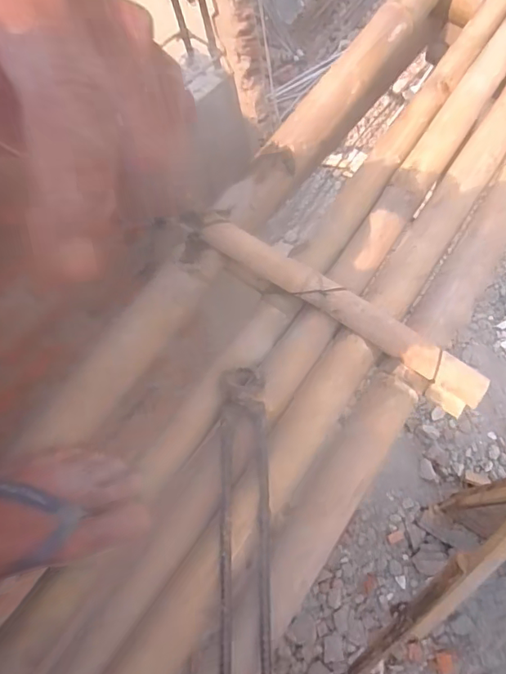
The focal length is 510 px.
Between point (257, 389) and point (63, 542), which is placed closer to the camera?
point (63, 542)

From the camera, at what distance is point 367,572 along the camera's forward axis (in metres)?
2.226

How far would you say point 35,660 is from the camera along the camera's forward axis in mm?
537

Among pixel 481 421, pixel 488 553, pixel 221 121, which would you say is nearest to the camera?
pixel 221 121

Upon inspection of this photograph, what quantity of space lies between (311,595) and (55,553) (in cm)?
202.8

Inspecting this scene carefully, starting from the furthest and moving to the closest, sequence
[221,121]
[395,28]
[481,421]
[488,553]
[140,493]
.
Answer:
[481,421]
[488,553]
[221,121]
[395,28]
[140,493]

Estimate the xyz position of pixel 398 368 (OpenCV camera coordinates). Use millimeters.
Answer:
(166, 35, 555)

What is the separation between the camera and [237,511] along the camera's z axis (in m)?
0.531

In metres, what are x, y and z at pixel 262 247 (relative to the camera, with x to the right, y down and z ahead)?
(0.016, -0.108, 0.607)

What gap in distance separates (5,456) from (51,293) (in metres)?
0.332

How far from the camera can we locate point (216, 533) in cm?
52.8

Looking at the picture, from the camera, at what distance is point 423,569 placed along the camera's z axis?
2.193m

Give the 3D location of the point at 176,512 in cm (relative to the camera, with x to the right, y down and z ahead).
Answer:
(-7.1, 17.5, 54.8)

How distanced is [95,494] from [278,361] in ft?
0.743

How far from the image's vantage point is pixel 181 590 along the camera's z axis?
526 millimetres

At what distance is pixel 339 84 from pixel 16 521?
61.5 centimetres

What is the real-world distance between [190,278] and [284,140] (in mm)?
219

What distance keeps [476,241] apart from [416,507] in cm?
197.3

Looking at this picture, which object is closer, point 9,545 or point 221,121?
point 9,545

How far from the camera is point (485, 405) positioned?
2.345m

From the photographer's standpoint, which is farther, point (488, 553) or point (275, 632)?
point (488, 553)

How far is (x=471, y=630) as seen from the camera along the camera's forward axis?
6.793ft

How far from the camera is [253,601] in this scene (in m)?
0.504
